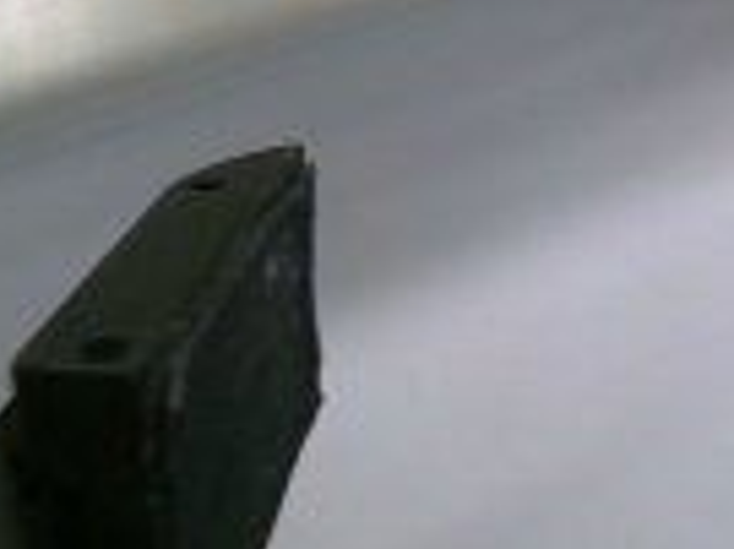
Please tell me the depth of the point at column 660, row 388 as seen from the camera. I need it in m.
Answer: ~0.20 metres
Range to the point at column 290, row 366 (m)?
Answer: ~0.10 metres
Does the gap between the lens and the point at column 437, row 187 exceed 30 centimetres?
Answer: no
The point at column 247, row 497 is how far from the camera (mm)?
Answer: ~89 millimetres
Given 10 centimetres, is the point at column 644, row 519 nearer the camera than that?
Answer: no
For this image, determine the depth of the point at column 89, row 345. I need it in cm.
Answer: ~8 centimetres
